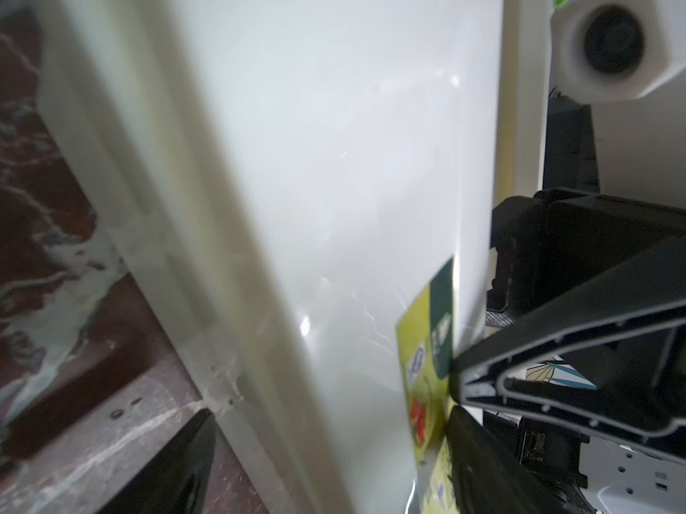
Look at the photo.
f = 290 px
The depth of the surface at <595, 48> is 8.5 cm.
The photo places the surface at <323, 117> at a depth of 4.1 cm.
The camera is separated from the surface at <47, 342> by 7.7 cm.
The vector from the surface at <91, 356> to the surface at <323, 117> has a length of 10.0 cm.
